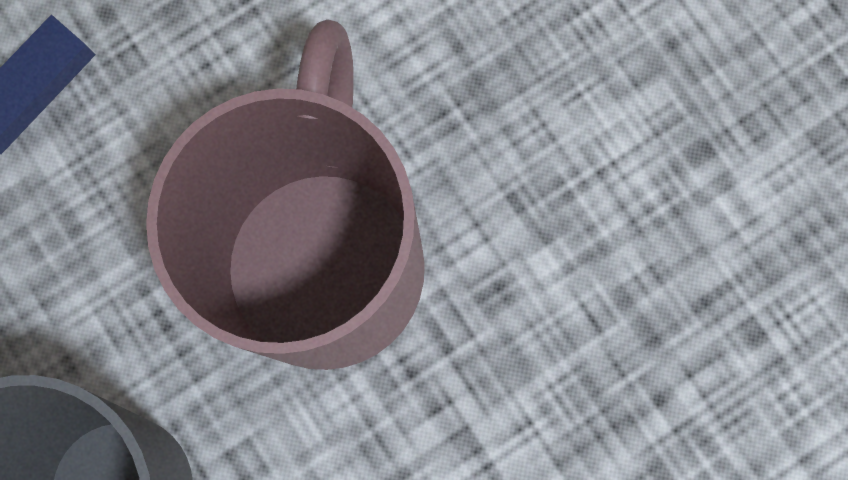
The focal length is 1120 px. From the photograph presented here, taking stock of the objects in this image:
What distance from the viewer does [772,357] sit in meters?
0.420

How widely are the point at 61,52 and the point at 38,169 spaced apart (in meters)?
0.047

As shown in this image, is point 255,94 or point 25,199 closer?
point 255,94

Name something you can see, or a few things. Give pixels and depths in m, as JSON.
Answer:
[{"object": "mug", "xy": [290, 220], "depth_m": 0.429}]

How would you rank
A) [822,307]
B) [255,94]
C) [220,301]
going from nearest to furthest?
[255,94] < [220,301] < [822,307]

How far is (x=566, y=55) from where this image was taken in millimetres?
440

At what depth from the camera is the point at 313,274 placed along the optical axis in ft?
1.395

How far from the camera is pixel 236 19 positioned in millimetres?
446

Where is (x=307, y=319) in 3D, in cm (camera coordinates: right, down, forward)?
(-4.4, 3.0, 42.3)

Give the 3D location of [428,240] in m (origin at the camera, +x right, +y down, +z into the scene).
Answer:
(0.002, 0.000, 0.430)

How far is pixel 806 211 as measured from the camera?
0.428 metres

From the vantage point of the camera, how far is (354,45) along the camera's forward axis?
44.3 centimetres

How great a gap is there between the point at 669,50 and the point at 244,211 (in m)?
0.177

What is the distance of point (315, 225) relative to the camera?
428mm

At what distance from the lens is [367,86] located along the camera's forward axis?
440mm

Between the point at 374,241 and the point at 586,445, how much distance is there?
111 mm

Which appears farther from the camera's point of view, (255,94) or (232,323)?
(232,323)

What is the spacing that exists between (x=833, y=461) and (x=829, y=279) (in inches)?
2.67
